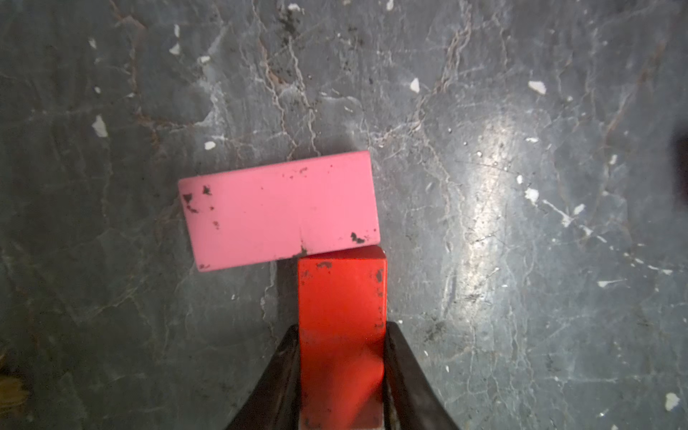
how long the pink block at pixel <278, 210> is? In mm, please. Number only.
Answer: 57
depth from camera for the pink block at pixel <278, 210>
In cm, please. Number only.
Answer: 7.2
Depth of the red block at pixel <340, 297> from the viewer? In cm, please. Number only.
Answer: 7.3
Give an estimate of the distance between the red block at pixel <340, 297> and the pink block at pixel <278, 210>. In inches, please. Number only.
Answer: 1.2
